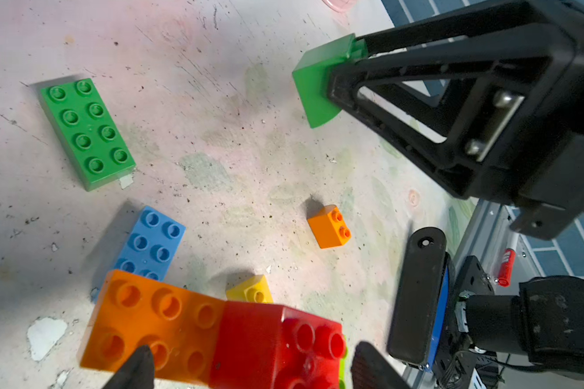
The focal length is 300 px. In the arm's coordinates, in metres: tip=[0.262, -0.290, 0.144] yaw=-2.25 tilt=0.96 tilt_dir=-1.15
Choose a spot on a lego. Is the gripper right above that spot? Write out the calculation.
Lego: pixel (73, 105)
Where the gripper would land: (213, 338)
Gap right in the picture ≈ -0.067 m
Gap up in the picture ≈ 0.122 m
Picture right, in the arm's axes = (cos(yaw), sin(yaw)) = (cos(-2.25), sin(-2.25)) = (-0.628, -0.778)
Picture up, in the arm's axes = (-sin(yaw), cos(yaw)) = (0.778, -0.628)
Move = gap right × picture right + gap up × picture up = -0.067 × (-0.628, -0.778) + 0.122 × (0.778, -0.628) = (0.137, -0.024) m
Goal = tip + move = (0.262, -0.290) + (0.137, -0.024) = (0.399, -0.314) m
Length of the move = √(0.137² + (-0.024)²) = 0.139 m
Lined up (within 0.02 m)? 0.139 ≥ 0.02, so no
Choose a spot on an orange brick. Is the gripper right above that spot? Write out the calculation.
Orange brick: pixel (152, 313)
Where the gripper would land: (213, 338)
Gap right in the picture ≈ -0.024 m
Gap up in the picture ≈ 0.009 m
Picture right, in the arm's axes = (cos(yaw), sin(yaw)) = (cos(-2.25), sin(-2.25)) = (-0.628, -0.778)
Picture up, in the arm's axes = (-sin(yaw), cos(yaw)) = (0.778, -0.628)
Move = gap right × picture right + gap up × picture up = -0.024 × (-0.628, -0.778) + 0.009 × (0.778, -0.628) = (0.022, 0.013) m
Goal = tip + move = (0.262, -0.290) + (0.022, 0.013) = (0.284, -0.277) m
Length of the move = √(0.022² + 0.013²) = 0.026 m
Lined up (within 0.02 m)? 0.026 ≥ 0.02, so no
